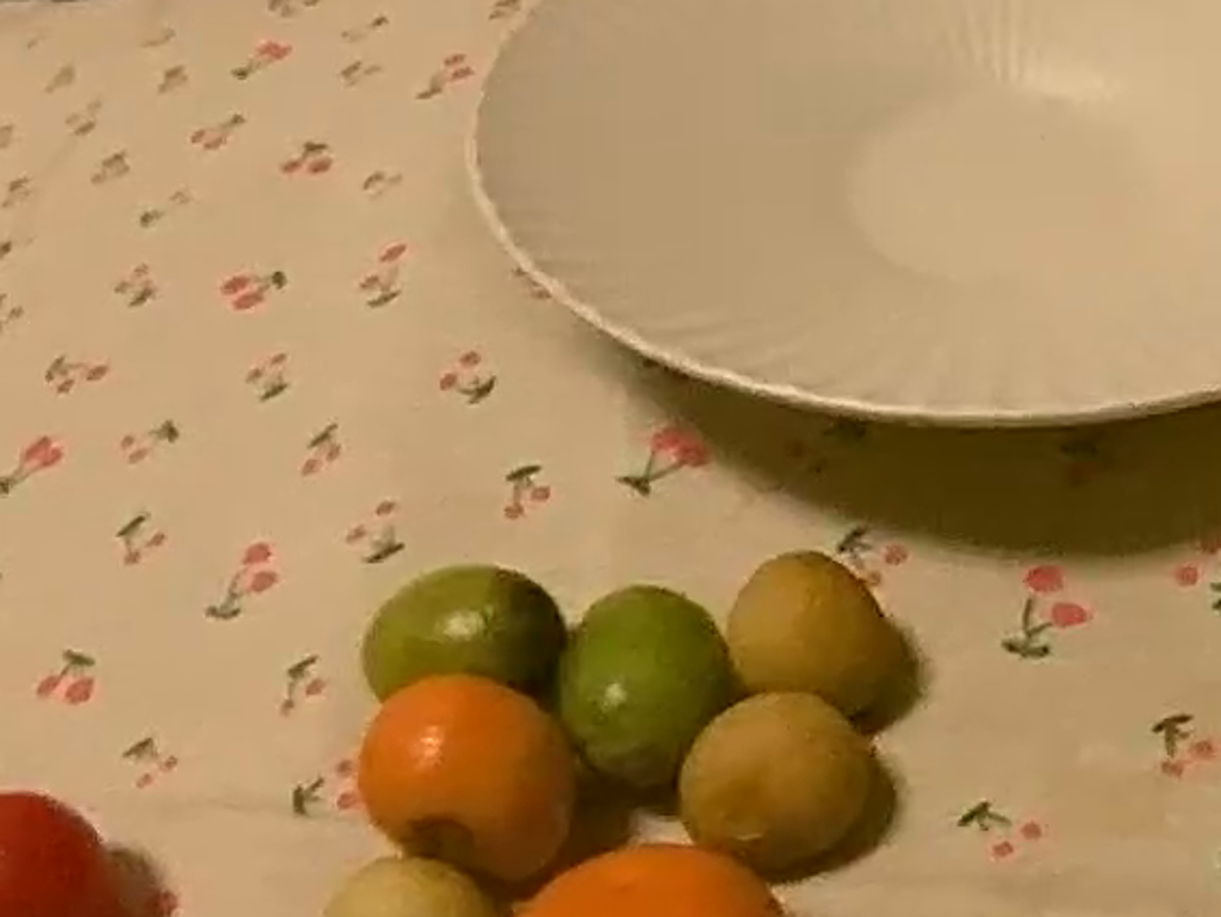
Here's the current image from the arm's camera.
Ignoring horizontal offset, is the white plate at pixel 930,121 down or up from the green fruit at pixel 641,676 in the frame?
up
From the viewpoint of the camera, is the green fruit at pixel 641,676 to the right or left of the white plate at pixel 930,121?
left
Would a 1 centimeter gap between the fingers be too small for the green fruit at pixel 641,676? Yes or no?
yes
